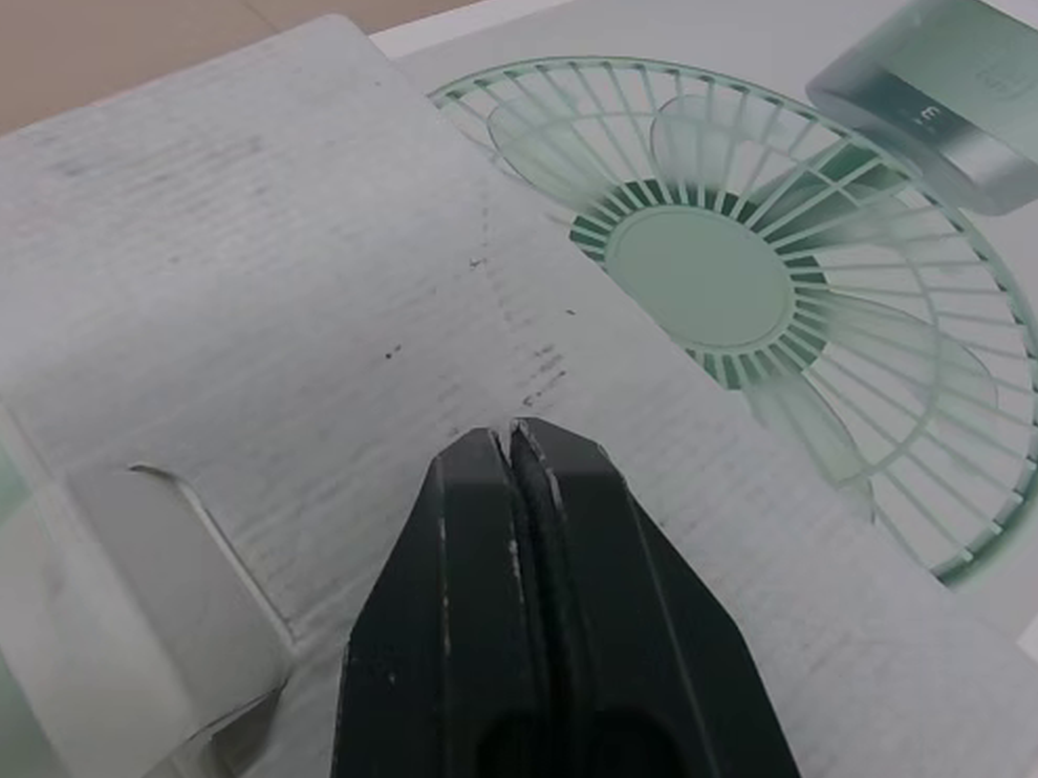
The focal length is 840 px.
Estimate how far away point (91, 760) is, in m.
0.08
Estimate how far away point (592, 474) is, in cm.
8.3
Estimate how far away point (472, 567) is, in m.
0.07
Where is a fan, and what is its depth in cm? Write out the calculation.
Location: (793, 254)
Endpoints: (576, 59), (1037, 478)
Apparent size = √((1037 - 576)² + (478 - 59)²) = 623 px
Actual size ≈ 10.4 cm
Distance = focal length × actual size / apparent size = 840 × 10.4 / 623 = 14.0 cm
